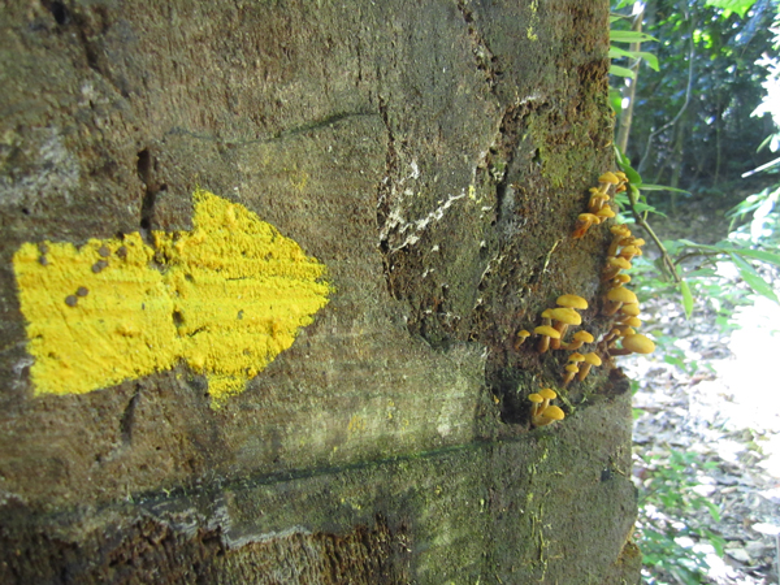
What would the mushroom cluster at 623,297 measure tip to tip?
Answer: Approximately 7.5 cm.
what depth is the tiny mushroom at 635,345 at
Answer: Approximately 36.6 cm.
If I drew a straight line from the mushroom cluster at 623,297 to the tiny mushroom at 635,345, how long would it be?
Answer: Approximately 3.1 cm.
For this image, determine the depth of the mushroom cluster at 623,297.
Answer: Approximately 35.7 cm.
